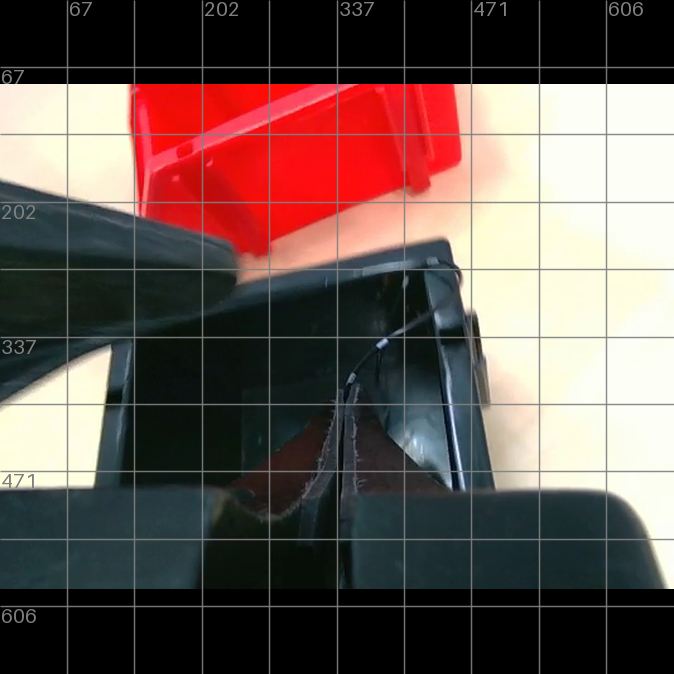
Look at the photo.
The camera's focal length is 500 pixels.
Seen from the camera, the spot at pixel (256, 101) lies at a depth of 30.5 cm.
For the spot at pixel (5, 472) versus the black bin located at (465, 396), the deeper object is the spot at pixel (5, 472).
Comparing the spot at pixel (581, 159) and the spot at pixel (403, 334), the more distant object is the spot at pixel (581, 159).
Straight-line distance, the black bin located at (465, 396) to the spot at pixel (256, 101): 24.9 cm.
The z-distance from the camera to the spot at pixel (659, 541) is 16.7 cm.
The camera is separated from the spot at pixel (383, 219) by 25.7 cm.
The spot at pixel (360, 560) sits 3.1 cm from the camera.
